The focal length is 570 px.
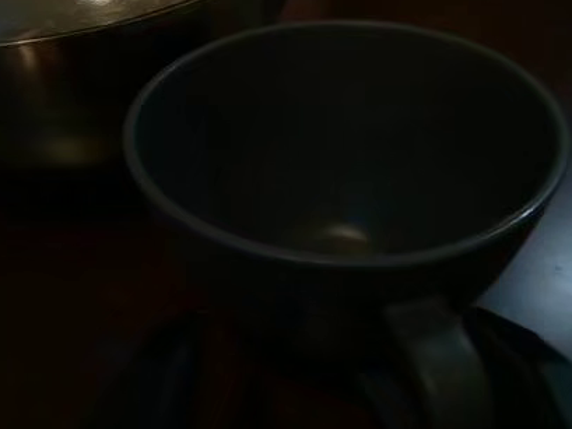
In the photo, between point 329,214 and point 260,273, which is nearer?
point 260,273

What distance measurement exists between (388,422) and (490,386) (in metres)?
0.02

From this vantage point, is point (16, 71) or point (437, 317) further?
point (16, 71)

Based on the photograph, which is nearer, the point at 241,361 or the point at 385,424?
the point at 385,424

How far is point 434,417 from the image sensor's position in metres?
0.08

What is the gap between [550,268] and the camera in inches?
7.13

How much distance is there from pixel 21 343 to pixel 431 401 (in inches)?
4.92

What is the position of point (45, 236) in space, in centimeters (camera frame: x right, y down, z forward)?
(-8.4, 0.8, 19.5)

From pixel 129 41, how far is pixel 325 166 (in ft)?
0.22

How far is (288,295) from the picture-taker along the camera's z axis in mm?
101

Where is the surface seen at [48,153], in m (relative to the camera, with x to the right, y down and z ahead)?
(-0.075, -0.019, 0.178)

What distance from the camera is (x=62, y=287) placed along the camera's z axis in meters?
0.18

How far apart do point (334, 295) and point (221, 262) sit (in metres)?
0.02

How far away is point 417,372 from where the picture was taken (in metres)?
0.09

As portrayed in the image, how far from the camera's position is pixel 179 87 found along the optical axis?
0.463 ft

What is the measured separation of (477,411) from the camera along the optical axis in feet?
0.28

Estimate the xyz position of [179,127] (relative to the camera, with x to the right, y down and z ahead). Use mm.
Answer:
(-27, -21, 143)

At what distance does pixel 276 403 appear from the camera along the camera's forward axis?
140mm

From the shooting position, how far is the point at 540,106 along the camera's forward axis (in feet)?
0.42

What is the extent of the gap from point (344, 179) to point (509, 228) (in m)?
0.08

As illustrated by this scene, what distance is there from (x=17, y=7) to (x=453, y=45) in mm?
202
